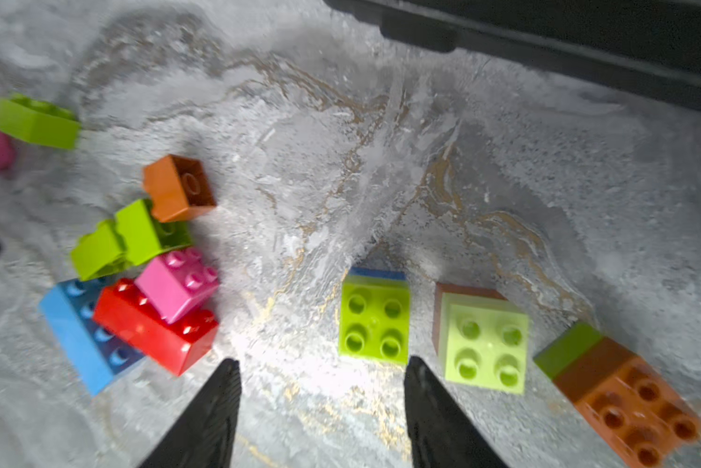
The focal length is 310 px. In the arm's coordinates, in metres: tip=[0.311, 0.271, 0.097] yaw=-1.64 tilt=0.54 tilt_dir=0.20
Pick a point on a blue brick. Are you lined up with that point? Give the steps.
Blue brick: pixel (101, 357)
Spot straight below the gripper: (343, 322)
Error right in the image: about -0.140 m
Error up in the image: about -0.030 m
Image right, in the arm's axes = (cos(yaw), sin(yaw)) = (cos(-1.64), sin(-1.64)) = (-0.069, -0.998)
Image up, in the arm's axes = (-sin(yaw), cos(yaw)) = (0.998, -0.069)
Move = error right * image right + error up * image up = -0.140 * (-0.069, -0.998) + (-0.030) * (0.998, -0.069) = (-0.020, 0.142) m
Goal = tip + move = (0.311, 0.271) + (-0.020, 0.142) = (0.291, 0.413) m
Length of the move = sqrt((-0.020)^2 + 0.142^2) = 0.143 m
Lined up (within 0.02 m)? 0.143 >= 0.02, so no
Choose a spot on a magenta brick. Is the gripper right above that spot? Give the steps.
Magenta brick: pixel (176, 282)
Spot straight below the gripper: (343, 322)
Error right in the image: about -0.092 m
Error up in the image: about 0.012 m
Image right, in the arm's axes = (cos(yaw), sin(yaw)) = (cos(-1.64), sin(-1.64)) = (-0.069, -0.998)
Image up, in the arm's axes = (-sin(yaw), cos(yaw)) = (0.998, -0.069)
Move = error right * image right + error up * image up = -0.092 * (-0.069, -0.998) + 0.012 * (0.998, -0.069) = (0.018, 0.091) m
Goal = tip + move = (0.311, 0.271) + (0.018, 0.091) = (0.329, 0.362) m
Length of the move = sqrt(0.018^2 + 0.091^2) = 0.093 m
Lined up (within 0.02 m)? 0.093 >= 0.02, so no
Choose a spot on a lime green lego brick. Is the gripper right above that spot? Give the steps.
Lime green lego brick: pixel (30, 120)
Spot straight below the gripper: (343, 322)
Error right in the image: about -0.192 m
Error up in the image: about 0.099 m
Image right, in the arm's axes = (cos(yaw), sin(yaw)) = (cos(-1.64), sin(-1.64)) = (-0.069, -0.998)
Image up, in the arm's axes = (-sin(yaw), cos(yaw)) = (0.998, -0.069)
Move = error right * image right + error up * image up = -0.192 * (-0.069, -0.998) + 0.099 * (0.998, -0.069) = (0.112, 0.185) m
Goal = tip + move = (0.311, 0.271) + (0.112, 0.185) = (0.423, 0.456) m
Length of the move = sqrt(0.112^2 + 0.185^2) = 0.216 m
Lined up (within 0.02 m)? 0.216 >= 0.02, so no
